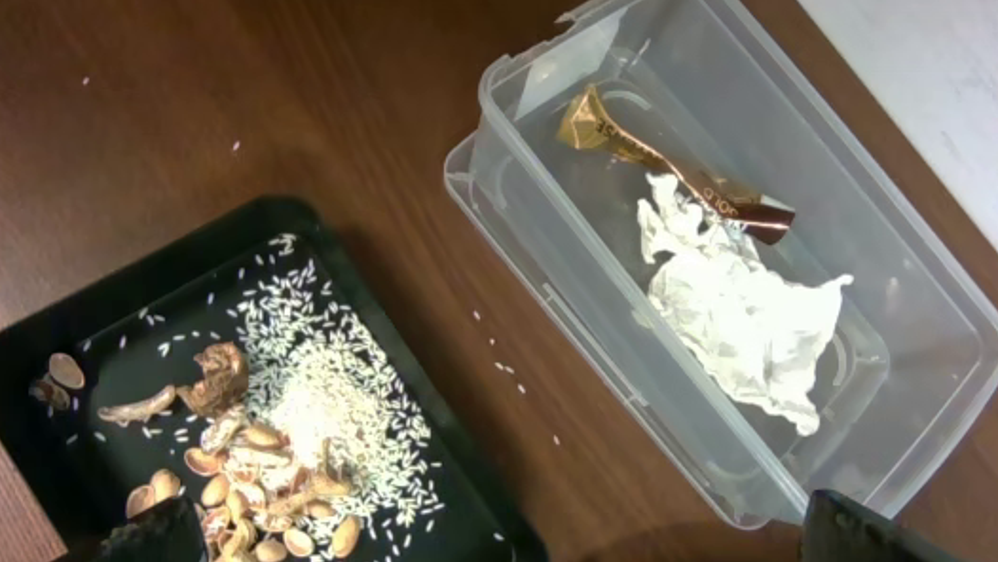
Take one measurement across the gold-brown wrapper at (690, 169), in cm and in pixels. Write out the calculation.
Actual size ≈ 17.0 cm
Edge pixels: (568, 108), (792, 220)
Size in pixels = √((792 - 568)² + (220 - 108)²) = 250 px
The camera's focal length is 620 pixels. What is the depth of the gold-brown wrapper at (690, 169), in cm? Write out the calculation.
Depth = focal length · actual size / size in pixels = 620 · 17.0 / 250 = 42.2 cm
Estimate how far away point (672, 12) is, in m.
0.41
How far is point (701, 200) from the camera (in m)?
0.41
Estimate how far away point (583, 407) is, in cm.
40.1
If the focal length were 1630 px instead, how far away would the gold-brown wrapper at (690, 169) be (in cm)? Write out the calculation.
Depth = focal length · actual size / size in pixels = 1630 · 17.0 / 250 = 110.8 cm
